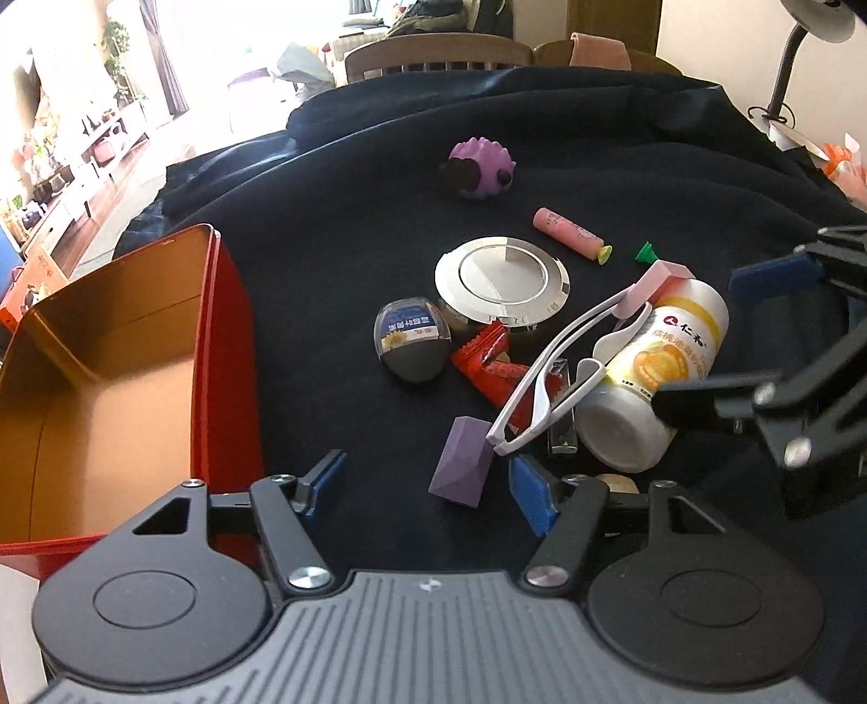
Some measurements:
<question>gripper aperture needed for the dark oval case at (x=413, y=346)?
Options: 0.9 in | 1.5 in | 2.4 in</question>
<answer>1.5 in</answer>
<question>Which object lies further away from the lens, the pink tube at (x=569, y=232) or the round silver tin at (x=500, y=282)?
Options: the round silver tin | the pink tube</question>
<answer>the pink tube</answer>
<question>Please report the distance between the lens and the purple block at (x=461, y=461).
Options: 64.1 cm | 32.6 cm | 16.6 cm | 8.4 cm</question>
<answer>16.6 cm</answer>
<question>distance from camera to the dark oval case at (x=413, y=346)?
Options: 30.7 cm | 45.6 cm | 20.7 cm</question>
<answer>20.7 cm</answer>
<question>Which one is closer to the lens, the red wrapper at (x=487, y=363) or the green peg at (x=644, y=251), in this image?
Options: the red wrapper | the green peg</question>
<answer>the red wrapper</answer>
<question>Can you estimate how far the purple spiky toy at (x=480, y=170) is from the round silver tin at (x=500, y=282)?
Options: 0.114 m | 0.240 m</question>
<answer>0.114 m</answer>
